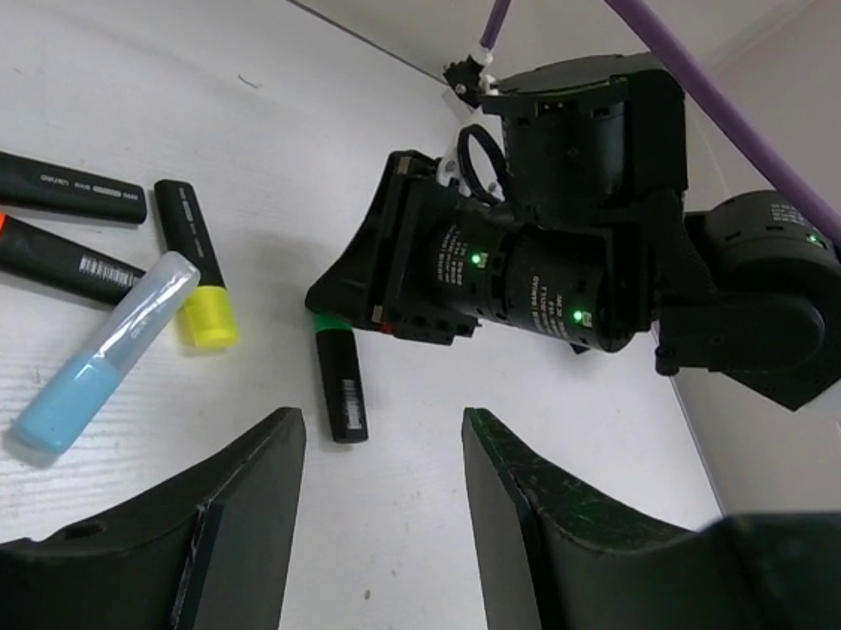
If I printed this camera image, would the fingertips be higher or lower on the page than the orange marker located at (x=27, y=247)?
lower

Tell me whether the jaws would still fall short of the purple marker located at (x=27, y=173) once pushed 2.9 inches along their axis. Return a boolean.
true

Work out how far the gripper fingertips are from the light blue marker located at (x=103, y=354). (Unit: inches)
~7.0 inches

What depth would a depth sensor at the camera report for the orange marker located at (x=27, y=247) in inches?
~10.5 inches

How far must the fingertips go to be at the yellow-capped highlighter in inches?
~7.9 inches

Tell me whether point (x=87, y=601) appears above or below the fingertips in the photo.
below

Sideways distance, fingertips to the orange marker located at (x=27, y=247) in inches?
6.6 inches left

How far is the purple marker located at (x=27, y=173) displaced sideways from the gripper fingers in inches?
6.9 inches left

